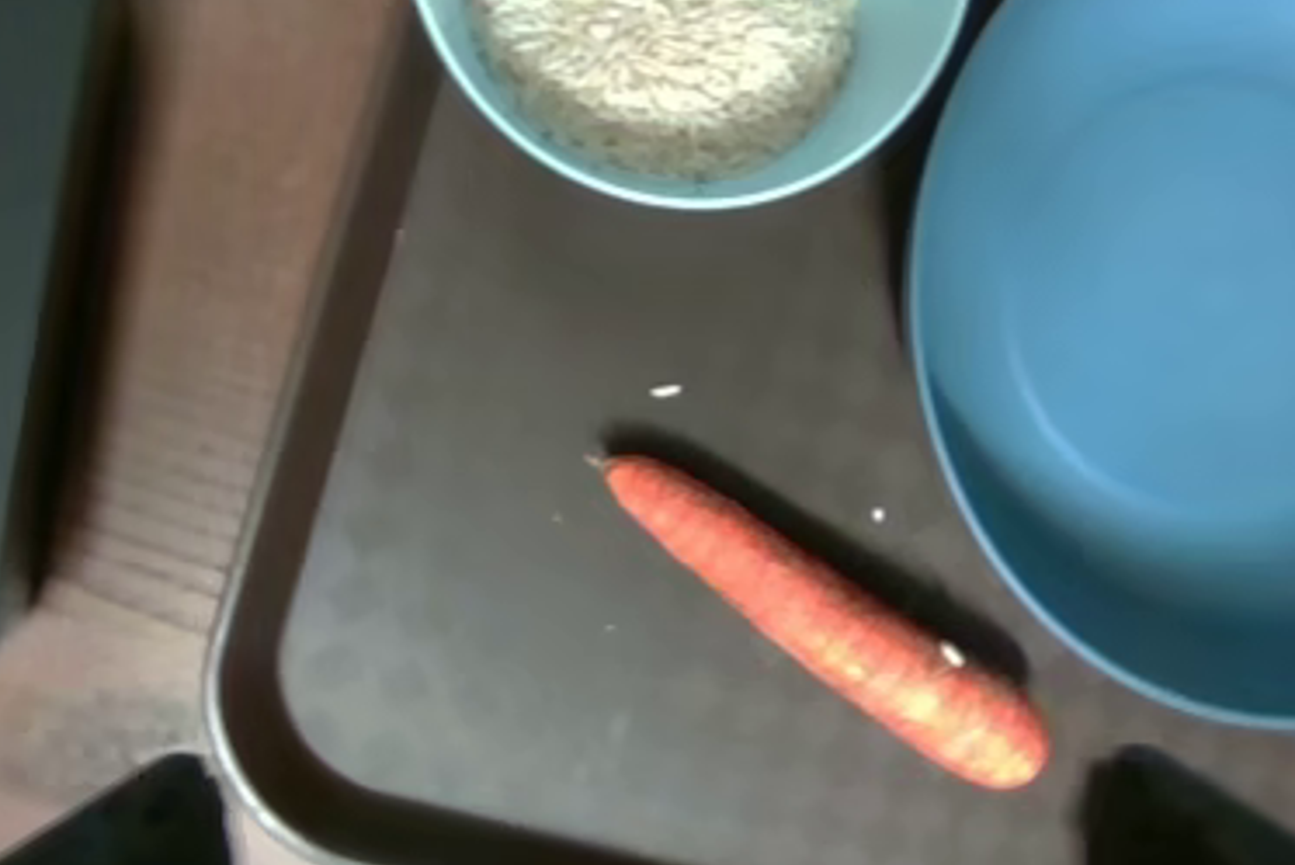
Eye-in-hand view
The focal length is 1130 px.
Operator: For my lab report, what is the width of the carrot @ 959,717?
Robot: I'd say 2.2 cm.
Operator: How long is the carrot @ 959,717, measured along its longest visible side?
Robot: 12.5 cm, roughly.
